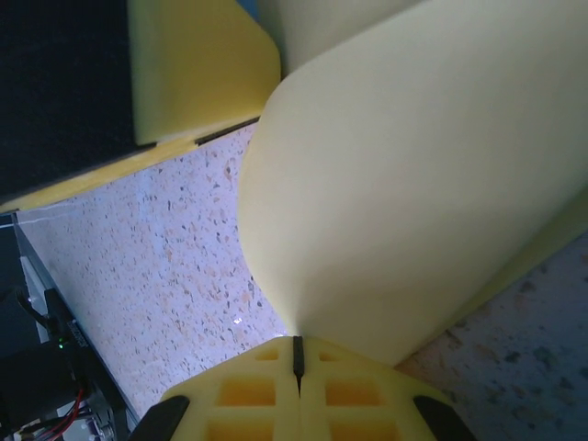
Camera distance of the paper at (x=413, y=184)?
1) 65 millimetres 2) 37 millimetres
1
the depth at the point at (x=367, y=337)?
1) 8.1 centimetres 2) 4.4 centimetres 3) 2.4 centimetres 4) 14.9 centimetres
1
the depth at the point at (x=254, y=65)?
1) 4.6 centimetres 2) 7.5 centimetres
2
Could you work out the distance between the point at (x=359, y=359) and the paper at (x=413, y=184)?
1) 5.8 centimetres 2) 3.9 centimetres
2
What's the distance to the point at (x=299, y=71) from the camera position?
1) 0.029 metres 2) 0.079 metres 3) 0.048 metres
2
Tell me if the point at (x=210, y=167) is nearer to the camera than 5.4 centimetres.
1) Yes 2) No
2
